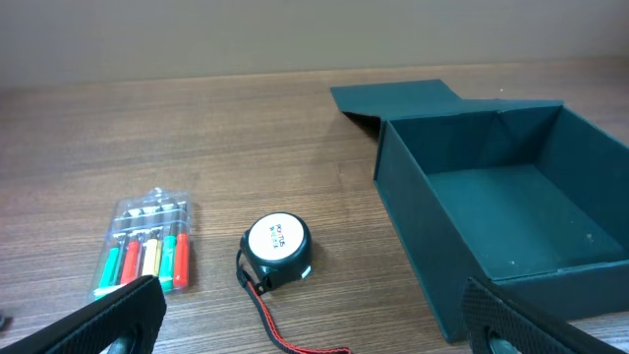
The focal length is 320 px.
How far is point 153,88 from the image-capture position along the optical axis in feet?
1.772

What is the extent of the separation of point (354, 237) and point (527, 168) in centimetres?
23.5

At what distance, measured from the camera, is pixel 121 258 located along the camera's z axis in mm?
265

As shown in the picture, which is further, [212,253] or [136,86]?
[136,86]

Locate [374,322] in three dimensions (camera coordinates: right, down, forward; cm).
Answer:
(4.5, 10.8, 23.9)

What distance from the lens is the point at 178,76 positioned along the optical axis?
1.873 feet

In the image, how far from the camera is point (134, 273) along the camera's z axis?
0.828ft

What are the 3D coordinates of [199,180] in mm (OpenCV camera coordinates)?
(-132, 2, 362)

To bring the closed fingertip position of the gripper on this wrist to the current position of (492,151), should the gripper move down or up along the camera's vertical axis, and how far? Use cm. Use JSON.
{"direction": "up", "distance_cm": 6.3}

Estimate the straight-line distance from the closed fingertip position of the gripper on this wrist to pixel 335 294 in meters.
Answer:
0.172

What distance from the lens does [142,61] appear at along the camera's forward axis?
1.793 feet

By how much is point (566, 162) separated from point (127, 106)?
587 mm

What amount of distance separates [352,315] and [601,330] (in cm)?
18.4

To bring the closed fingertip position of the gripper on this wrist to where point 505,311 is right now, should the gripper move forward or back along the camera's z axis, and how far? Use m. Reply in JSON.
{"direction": "back", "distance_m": 0.020}

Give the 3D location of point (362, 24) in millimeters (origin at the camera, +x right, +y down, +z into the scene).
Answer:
(81, -267, 550)

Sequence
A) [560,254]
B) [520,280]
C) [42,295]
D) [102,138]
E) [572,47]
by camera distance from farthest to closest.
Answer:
[572,47], [102,138], [560,254], [42,295], [520,280]

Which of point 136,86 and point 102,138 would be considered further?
point 136,86

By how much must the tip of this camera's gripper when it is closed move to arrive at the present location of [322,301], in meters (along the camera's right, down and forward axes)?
(0.007, 0.063, 0.156)

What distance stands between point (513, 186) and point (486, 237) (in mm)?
91

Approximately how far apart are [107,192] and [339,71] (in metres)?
0.424

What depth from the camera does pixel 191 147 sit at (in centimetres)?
40.9

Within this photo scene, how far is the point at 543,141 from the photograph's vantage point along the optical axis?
354mm

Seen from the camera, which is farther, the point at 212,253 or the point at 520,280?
the point at 212,253

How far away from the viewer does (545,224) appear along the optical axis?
308 mm

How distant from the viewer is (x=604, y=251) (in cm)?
28.5

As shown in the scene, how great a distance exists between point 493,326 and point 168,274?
0.236 m

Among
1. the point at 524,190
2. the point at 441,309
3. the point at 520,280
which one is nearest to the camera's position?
the point at 520,280
